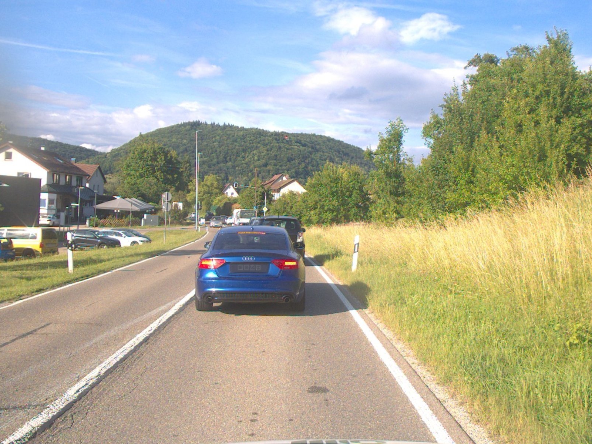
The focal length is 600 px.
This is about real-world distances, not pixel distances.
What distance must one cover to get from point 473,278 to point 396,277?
63.0 inches

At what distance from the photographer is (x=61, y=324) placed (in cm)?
858

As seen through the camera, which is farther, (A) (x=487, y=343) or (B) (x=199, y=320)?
(B) (x=199, y=320)

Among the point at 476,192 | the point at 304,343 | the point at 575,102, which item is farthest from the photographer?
the point at 575,102

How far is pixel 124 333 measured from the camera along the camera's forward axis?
26.3 ft

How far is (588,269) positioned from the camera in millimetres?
8296

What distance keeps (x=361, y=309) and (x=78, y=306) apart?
487 centimetres

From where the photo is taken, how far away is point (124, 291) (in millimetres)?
12647

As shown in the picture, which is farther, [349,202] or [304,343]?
[349,202]

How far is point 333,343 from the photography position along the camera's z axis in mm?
7413

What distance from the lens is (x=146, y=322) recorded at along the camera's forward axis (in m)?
8.82

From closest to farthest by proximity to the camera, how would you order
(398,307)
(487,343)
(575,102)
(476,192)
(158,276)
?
(487,343) < (398,307) < (158,276) < (476,192) < (575,102)

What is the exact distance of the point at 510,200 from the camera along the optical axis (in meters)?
15.7

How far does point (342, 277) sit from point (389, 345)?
798 centimetres

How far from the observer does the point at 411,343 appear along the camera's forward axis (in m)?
7.44

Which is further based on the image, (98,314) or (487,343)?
(98,314)

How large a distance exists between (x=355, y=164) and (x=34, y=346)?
219 ft

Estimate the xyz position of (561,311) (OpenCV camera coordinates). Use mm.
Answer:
(3460, 1112, 7724)

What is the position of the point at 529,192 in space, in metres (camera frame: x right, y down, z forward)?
(6.78, -0.82, 17.23)

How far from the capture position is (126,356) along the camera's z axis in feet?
21.9

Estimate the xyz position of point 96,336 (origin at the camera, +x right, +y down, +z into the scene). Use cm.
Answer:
(-261, 143, 786)

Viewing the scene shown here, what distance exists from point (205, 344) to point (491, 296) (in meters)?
4.69

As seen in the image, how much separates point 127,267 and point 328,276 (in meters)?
6.66
